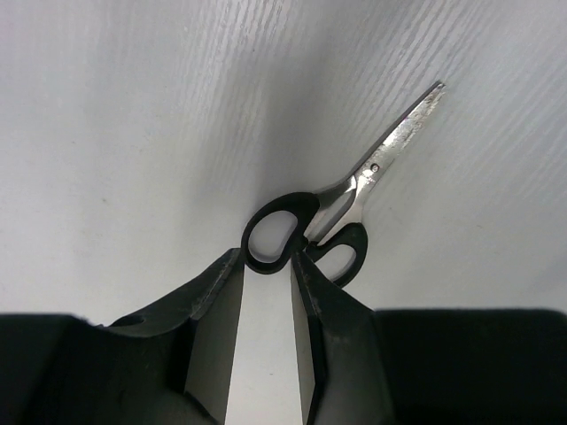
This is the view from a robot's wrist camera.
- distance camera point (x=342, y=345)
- 0.044m.
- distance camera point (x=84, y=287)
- 0.208m.
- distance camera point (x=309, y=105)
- 0.133m.
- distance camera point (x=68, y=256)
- 0.194m.
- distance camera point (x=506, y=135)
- 0.132m.
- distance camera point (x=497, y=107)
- 0.127m.
